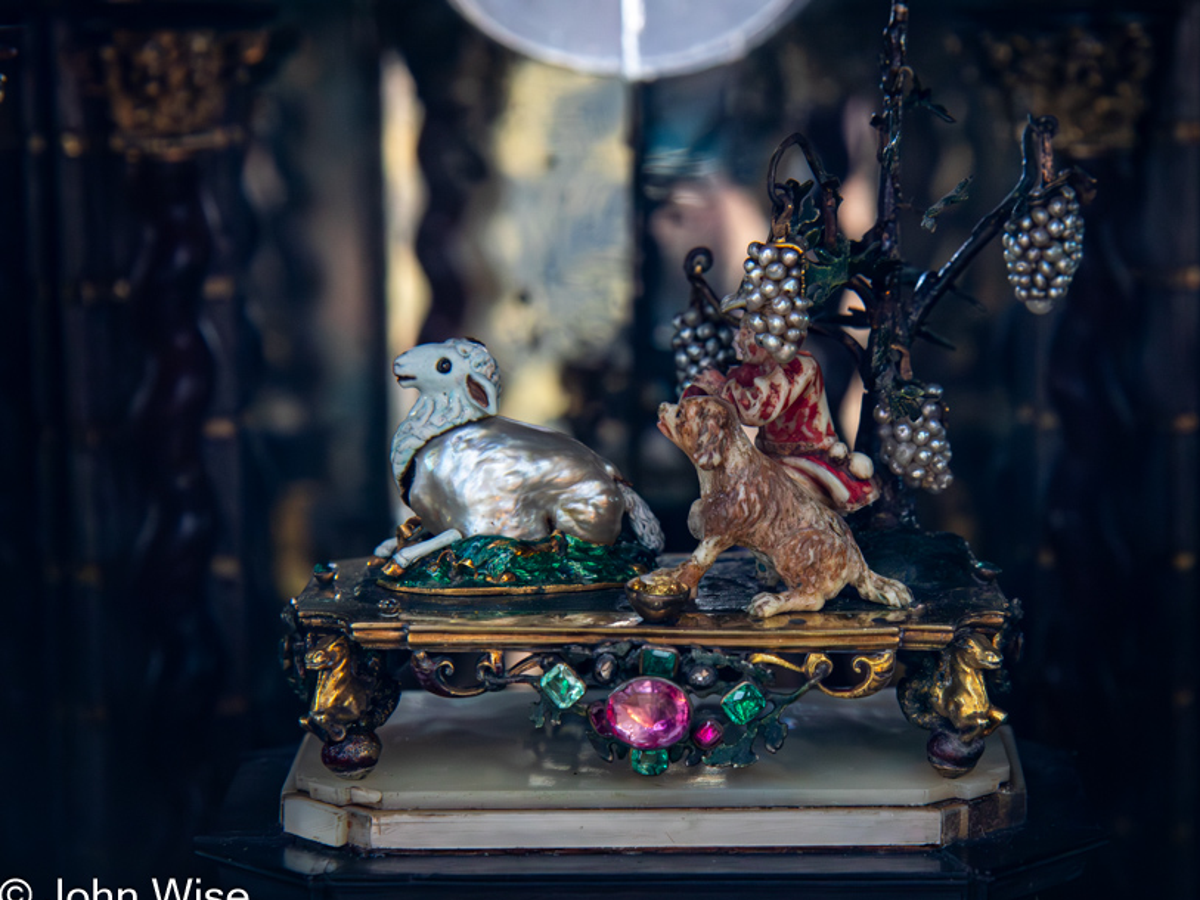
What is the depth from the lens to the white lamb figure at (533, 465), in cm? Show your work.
Opposite edges: (374, 552), (662, 550)
Real span across the view ≈ 37.2 cm
Span in the image = √((662 − 374)² + (552 − 550)²) = 288 px
Focal length ≈ 1790 px
Depth = focal length × real span ÷ span in the image = 1790 × 37.2 ÷ 288 = 231.2 cm
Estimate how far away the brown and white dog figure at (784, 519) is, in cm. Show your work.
Opposite edges: (691, 395), (897, 607)
Real span across the view ≈ 36.1 cm
Span in the image = √((897 − 691)² + (607 − 395)²) = 296 px
Depth = focal length × real span ÷ span in the image = 1790 × 36.1 ÷ 296 = 218.3 cm
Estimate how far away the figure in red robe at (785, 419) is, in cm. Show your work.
Opposite edges: (735, 348), (878, 490)
Real span across the view ≈ 25.8 cm
Span in the image = √((878 − 735)² + (490 − 348)²) = 202 px
Depth = focal length × real span ÷ span in the image = 1790 × 25.8 ÷ 202 = 228.6 cm
